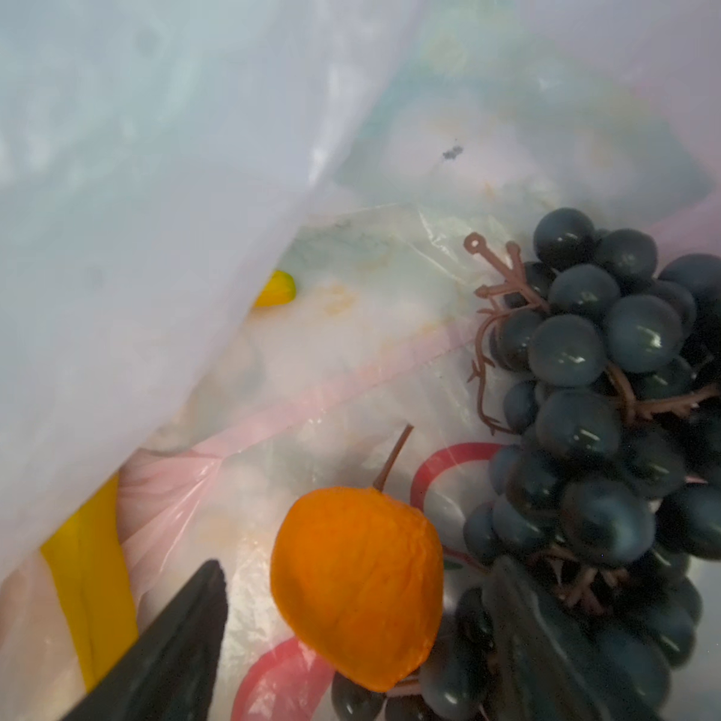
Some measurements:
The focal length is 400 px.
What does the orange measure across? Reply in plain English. The orange is approximately 4.8 cm in width.
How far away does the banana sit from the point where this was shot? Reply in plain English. The camera is separated from the banana by 12.7 cm.
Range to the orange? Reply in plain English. The depth of the orange is 10.4 cm.
